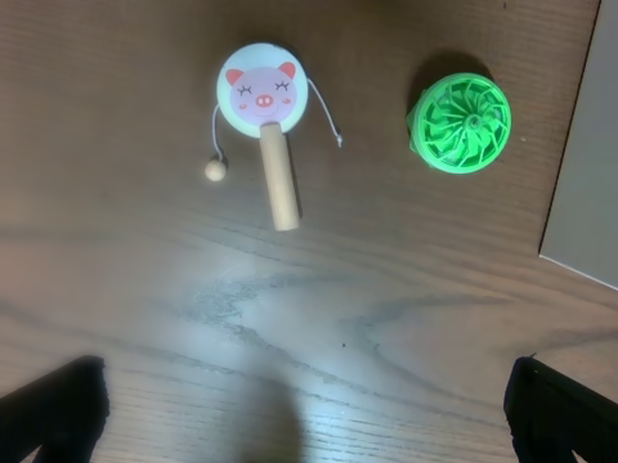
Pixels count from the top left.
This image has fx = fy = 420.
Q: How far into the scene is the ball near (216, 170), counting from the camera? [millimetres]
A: 236 millimetres.
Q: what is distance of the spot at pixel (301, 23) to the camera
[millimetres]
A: 230 millimetres.
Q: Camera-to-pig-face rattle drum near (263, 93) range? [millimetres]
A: 226 millimetres.
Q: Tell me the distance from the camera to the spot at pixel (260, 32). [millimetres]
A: 230 millimetres.
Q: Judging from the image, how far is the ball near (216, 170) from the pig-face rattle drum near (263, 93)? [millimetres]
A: 50 millimetres.
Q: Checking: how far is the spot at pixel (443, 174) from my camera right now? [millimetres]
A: 250 millimetres.
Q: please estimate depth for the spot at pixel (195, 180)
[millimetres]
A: 244 millimetres.
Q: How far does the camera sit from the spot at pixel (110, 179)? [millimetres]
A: 242 millimetres.
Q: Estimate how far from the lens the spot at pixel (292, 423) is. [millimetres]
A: 278 millimetres.
